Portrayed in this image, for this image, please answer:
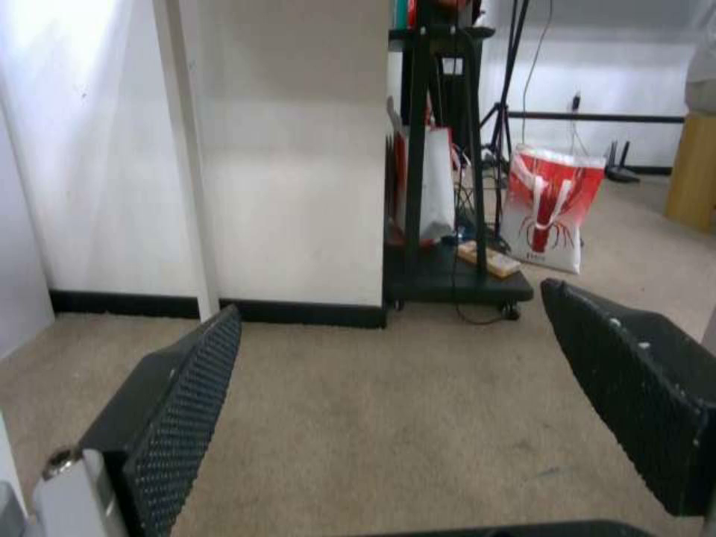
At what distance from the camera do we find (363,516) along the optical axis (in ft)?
1.793

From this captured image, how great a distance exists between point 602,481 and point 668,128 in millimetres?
3056

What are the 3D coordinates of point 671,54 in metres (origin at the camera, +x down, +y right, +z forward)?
(-1.199, 2.228, 2.577)

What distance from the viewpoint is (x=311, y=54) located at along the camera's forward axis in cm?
77.5

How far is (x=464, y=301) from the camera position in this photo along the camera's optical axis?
3.286 ft

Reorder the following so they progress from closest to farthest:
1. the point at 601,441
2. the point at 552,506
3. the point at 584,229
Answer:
the point at 552,506 → the point at 601,441 → the point at 584,229

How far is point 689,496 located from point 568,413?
0.776 meters

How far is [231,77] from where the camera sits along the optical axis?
792 millimetres

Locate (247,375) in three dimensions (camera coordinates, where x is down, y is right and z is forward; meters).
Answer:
(0.163, -0.246, 0.802)

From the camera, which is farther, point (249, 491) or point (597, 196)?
point (597, 196)

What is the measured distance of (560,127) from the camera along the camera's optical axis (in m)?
2.731

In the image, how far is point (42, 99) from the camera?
32.36 inches

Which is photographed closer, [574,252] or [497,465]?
[497,465]

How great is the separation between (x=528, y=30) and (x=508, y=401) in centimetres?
251.6

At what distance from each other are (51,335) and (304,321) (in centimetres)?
62.7

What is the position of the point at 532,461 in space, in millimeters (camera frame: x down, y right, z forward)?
(242, 304, 637)

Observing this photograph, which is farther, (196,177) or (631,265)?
(631,265)

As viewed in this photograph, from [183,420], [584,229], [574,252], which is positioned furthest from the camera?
[584,229]

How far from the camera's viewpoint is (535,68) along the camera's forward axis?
8.683ft

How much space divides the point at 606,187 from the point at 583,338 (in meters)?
2.910

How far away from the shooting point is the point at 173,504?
8.1 centimetres

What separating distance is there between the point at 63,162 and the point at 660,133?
3.573m

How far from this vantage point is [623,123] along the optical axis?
2.708 m
